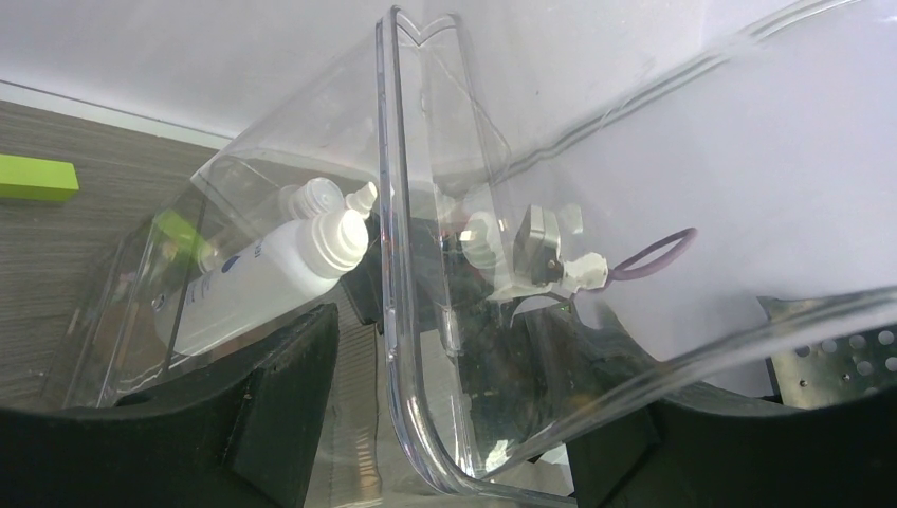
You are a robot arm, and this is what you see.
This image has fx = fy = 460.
**Looking at the gripper, is the white bottle at pixel (x=288, y=269) off to its left or its right? Answer in a sentence.**
In the photo, the white bottle at pixel (x=288, y=269) is found to the left of the gripper.

**Tell me whether the jaws would still fall short of the green brick at pixel (x=35, y=179) once pushed 10 centimetres along their axis.**
Yes

**What is the lateral distance, with direction, from the gripper tips to the green brick at pixel (x=35, y=179)? Give it in centimeters. Answer in a sentence.**
The TCP must translate sideways to align with the green brick at pixel (x=35, y=179), by 30.8 centimetres left.

**What's the approach distance from the fingertips to the white bottle at pixel (x=288, y=269)? Give it in centimeters. Answer in a sentence.**
The approach depth from the fingertips to the white bottle at pixel (x=288, y=269) is about 6.5 centimetres.

